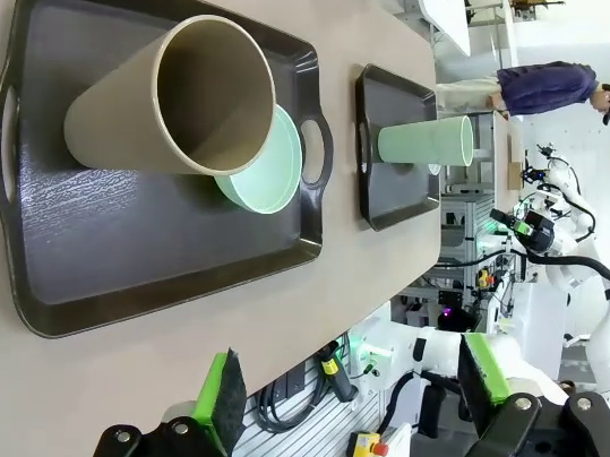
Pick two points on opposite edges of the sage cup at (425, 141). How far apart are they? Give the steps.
Physical span ≈ 7.3 cm
Endpoints: (423, 122), (428, 164)
Apparent span = √((428 - 423)² + (164 - 122)²) = 42 px
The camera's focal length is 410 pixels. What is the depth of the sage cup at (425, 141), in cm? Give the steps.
Distance from the camera = focal length × physical span / apparent span = 410 × 7.3 / 42 = 71.3 cm
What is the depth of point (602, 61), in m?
3.43
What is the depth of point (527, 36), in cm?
352.7
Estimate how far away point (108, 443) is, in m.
0.08
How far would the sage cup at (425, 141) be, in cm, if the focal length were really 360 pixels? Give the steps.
Distance from the camera = focal length × physical span / apparent span = 360 × 7.3 / 42 = 62.6 cm
